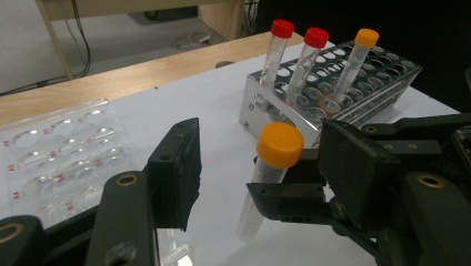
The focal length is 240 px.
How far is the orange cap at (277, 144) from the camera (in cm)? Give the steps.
Actual span ~ 2.1 cm
Opposite edges: (259, 138), (301, 152)
Span in pixels = sqrt((301 - 259)**2 + (152 - 138)**2) = 44 px
Distance from the camera = focal length * actual span / span in pixels = 240 * 2.1 / 44 = 11.5 cm
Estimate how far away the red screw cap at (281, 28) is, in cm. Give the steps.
Actual span ~ 1.9 cm
Opposite edges: (272, 26), (292, 31)
Span in pixels = sqrt((292 - 272)**2 + (31 - 26)**2) = 21 px
Distance from the camera = focal length * actual span / span in pixels = 240 * 1.9 / 21 = 21.7 cm
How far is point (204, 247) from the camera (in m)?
0.206
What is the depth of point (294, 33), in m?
0.589
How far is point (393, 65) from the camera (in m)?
0.330
